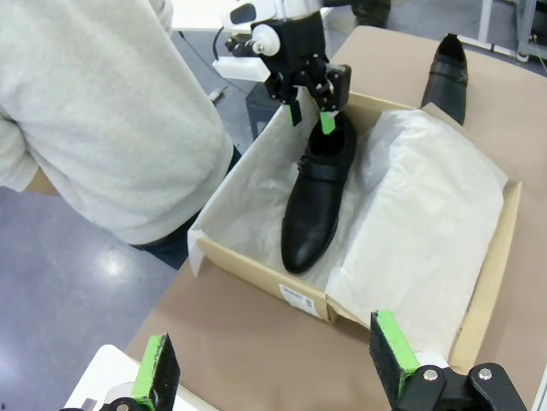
Measured from the camera, point column 109, row 301 is 1.7 metres away.
Point column 420, row 191 lies at roughly 0.5 metres from the camera.
Looking through the camera, point column 3, row 340 is about 1.7 metres away.
From the viewpoint, point column 55, row 276 is farther than point column 71, row 128 by approximately 1.4 metres.
From the viewpoint of this photo, point column 502, row 121 is 0.6 metres away.
The z-distance from the camera to point column 410, row 29 is 2.2 metres.
In the real scene, point column 55, row 276 and point column 109, row 301 are separated by 0.5 metres, point to point.
